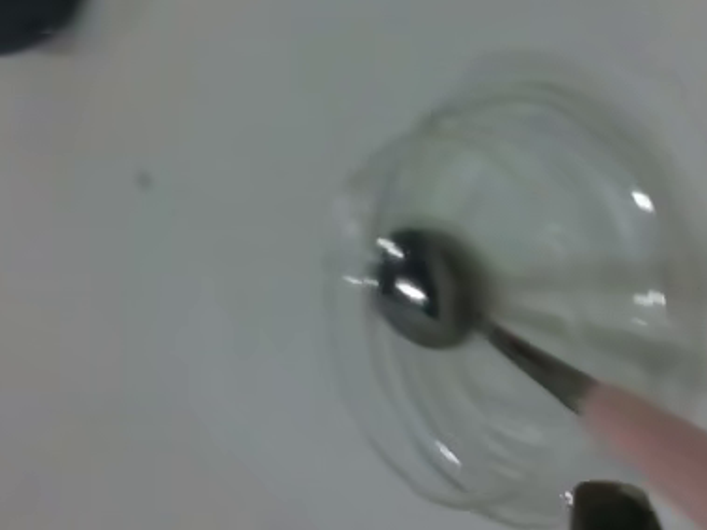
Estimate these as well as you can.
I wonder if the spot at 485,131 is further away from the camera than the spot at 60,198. no
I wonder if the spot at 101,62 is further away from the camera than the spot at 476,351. yes
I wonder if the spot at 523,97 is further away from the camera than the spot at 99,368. no
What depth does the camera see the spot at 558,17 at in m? about 0.22 meters
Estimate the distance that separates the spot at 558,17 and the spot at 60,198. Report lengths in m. about 0.24 meters
